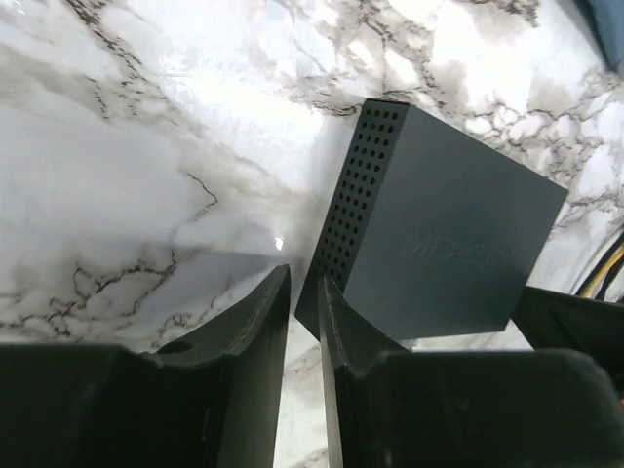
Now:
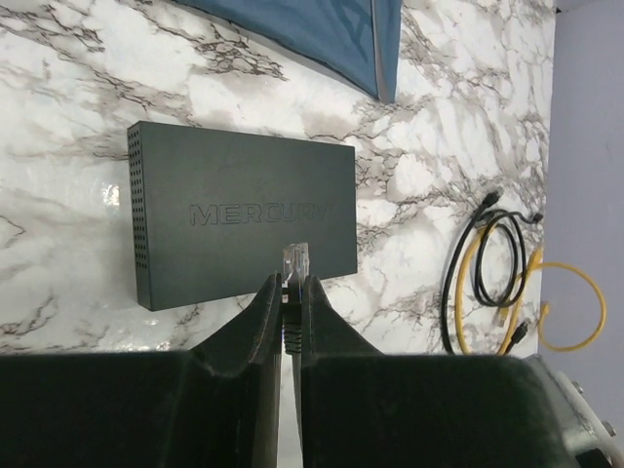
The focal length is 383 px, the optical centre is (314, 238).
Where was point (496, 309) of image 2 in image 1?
hidden
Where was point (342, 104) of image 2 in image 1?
[574, 71]
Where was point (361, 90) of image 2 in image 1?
[600, 53]
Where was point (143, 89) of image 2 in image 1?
[390, 13]
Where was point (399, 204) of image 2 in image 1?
[572, 205]
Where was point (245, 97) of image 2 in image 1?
[488, 46]
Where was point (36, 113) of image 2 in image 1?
[263, 31]
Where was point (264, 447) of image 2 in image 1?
on the gripper
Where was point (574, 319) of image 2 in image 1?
out of view
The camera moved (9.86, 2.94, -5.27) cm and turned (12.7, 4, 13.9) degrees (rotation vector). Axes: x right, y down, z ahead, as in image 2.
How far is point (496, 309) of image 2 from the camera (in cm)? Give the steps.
Match in image 1: hidden, so can't triangulate
Estimated depth ~ 52.6 cm
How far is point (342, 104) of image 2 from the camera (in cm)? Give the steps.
Match in image 1: (574, 71)
Lens distortion: small
With the camera's turn undone = (574, 71) rotated by (-12.7, -4, -13.9) degrees = (486, 122)
Disparity in x = 486 - 342 = 144 px
Pixels from centre = 486 - 314 = 172 px
Depth = (focal length * move right - pixels from centre * move ahead) / disparity = (383 * 9.86 - 172 * (-5.27)) / 144 = (3776.38 - (-906.44)) / 144 = 4682.82 / 144 = 32.5 cm
